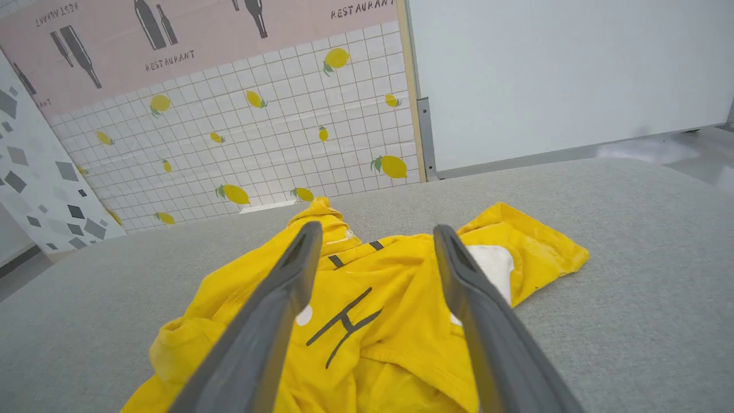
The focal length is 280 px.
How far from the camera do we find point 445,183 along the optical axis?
42.7 centimetres

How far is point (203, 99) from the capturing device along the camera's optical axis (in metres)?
0.857

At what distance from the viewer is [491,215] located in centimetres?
27.0

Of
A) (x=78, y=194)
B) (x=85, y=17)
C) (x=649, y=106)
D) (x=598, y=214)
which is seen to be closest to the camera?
(x=598, y=214)

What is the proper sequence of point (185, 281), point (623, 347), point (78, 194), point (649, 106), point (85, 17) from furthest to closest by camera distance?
point (78, 194), point (649, 106), point (85, 17), point (185, 281), point (623, 347)

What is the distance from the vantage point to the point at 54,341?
29.6 centimetres

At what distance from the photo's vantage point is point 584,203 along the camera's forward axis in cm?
31.5

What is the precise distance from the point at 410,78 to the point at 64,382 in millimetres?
858

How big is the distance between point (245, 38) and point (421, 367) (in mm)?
894

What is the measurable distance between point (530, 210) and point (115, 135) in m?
1.232

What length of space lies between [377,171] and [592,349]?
2.595 feet

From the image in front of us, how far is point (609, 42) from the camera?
84.9cm

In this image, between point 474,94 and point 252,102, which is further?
point 474,94

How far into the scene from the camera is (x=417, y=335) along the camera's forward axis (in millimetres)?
185

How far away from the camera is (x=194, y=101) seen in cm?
86.2

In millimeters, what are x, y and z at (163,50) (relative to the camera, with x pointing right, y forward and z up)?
(-583, 791, 446)

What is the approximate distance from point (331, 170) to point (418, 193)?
577mm

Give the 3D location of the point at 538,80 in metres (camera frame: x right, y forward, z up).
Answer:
(0.571, 0.919, 0.413)

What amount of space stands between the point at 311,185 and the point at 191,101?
447mm

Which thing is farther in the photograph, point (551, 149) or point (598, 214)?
point (551, 149)

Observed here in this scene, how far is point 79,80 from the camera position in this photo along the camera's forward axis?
844 mm

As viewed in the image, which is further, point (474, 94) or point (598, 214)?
point (474, 94)

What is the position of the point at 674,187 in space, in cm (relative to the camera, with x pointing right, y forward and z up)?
(36.2, 31.5, 2.0)
